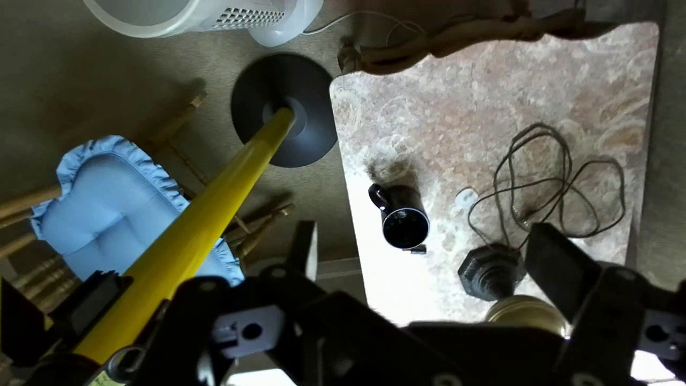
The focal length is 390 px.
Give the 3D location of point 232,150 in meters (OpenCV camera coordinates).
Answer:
(-0.373, -0.144, 1.298)

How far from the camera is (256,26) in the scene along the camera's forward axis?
0.820 m

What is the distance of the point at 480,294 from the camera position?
31.32 inches

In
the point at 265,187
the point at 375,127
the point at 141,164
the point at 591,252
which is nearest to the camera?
the point at 375,127

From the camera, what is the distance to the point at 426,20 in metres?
1.115

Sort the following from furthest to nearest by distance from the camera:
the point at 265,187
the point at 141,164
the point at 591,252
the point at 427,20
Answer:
1. the point at 265,187
2. the point at 427,20
3. the point at 141,164
4. the point at 591,252

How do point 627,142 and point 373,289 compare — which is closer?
point 627,142

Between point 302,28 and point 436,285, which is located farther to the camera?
point 302,28

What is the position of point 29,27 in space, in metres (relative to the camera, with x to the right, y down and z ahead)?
(-0.926, -0.488, 1.150)

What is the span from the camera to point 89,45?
116.7 centimetres

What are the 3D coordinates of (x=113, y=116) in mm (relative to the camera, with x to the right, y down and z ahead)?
(-743, -249, 1256)

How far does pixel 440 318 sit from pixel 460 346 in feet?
2.738

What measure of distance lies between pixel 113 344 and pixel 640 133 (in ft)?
2.690

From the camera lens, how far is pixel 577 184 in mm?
723

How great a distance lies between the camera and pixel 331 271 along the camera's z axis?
1.451m

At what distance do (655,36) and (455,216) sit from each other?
42.3 cm

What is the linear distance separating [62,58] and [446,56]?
3.833ft

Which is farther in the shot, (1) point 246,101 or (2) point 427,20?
(1) point 246,101

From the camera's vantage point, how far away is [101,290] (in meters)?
0.335

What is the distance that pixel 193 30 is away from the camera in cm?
52.0

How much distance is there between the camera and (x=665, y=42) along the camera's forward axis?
1.992ft

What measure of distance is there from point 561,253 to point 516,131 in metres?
0.610

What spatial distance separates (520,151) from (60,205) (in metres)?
0.982
